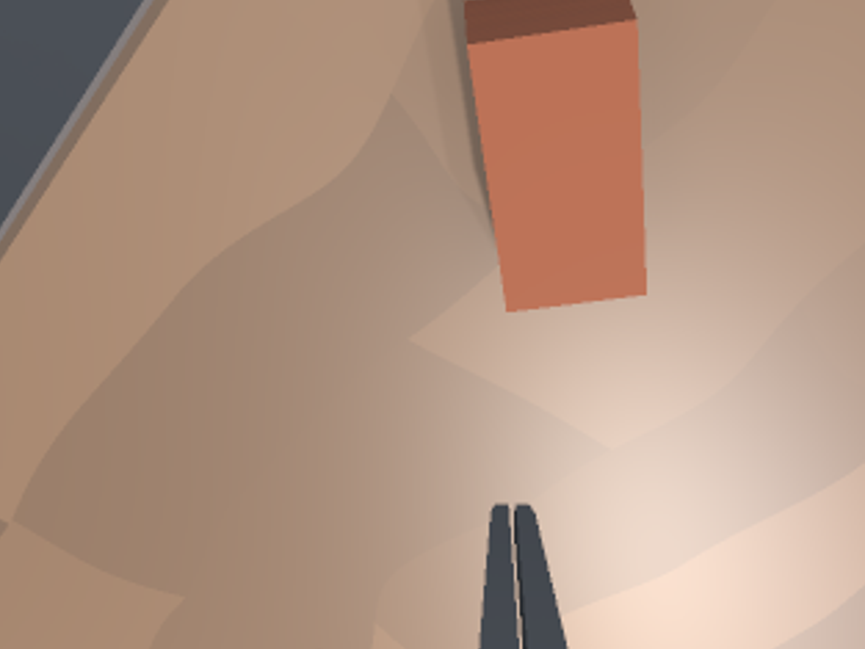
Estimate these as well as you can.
Q: Report the distance the block at (562, 142) lies ahead of the fingertips along the gripper's heading. Reply in plain English.
A: The remaining forward travel before the fingers are even with the block at (562, 142) is 6.2 centimeters.
Q: What's the camera's distance to the spot at pixel (360, 103)? Reply in plain English.
A: The camera sees the spot at pixel (360, 103) at a depth of 19.9 centimeters.
Q: Tell me whether the jaws would still fall short of the spot at pixel (642, 349) once pushed 17 centimeters along their axis.
A: no
Q: Does the direction the gripper faces take it within 3.6 centimeters of the spot at pixel (377, 161)?
A: yes
Q: How far should the end effector advance along its axis to be level with the spot at pixel (377, 161)? Reply in plain English.
A: The fingertips would draw even with the spot at pixel (377, 161) after a forward move of 7.9 centimeters.
Q: What's the left-right separation from the fingertips to the block at (562, 142)? Reply in plain English.
A: The lateral offset of the block at (562, 142) from the gripper fingertips is 1.1 centimeters right.
Q: Based on this wrist cam shot, is the spot at pixel (642, 349) left of where the TCP is now?
A: no
